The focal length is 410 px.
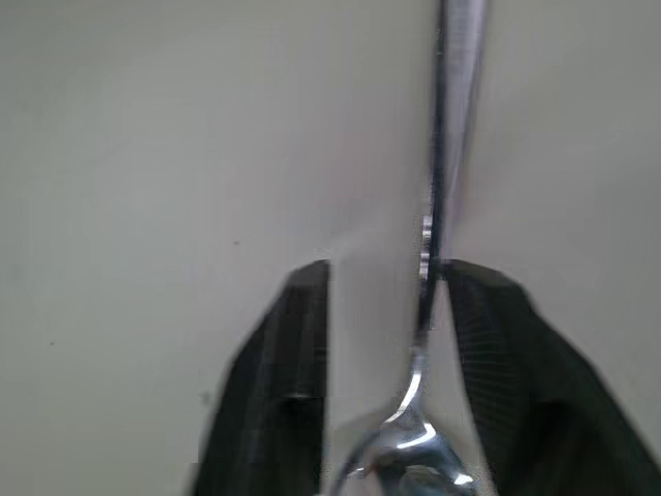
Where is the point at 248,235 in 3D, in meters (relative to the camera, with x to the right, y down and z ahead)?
(-0.022, -0.004, 0.115)

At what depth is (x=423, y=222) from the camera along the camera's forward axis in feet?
0.36

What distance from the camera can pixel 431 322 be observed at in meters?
0.11

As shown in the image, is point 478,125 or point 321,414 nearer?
point 321,414

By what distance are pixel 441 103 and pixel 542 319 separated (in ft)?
0.20

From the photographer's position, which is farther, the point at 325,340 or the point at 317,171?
the point at 317,171

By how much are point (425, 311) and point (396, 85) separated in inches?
2.38

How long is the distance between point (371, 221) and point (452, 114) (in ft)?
0.11

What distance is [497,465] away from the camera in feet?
0.24

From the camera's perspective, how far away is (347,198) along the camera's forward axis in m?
0.11

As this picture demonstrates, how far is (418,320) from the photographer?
0.361 feet

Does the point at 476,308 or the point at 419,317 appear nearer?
the point at 476,308

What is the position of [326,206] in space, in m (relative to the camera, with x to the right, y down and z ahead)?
(0.000, -0.012, 0.112)

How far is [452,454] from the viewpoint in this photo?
4.45 inches

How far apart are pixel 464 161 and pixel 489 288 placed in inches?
1.63

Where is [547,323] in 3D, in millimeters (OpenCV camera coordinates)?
(39, 13, 71)

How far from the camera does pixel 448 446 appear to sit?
113mm

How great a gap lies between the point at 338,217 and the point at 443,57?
49mm

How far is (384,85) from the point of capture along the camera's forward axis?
0.350 feet

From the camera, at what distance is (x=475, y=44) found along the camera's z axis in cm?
10.3

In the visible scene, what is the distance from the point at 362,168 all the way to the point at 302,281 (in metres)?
0.04
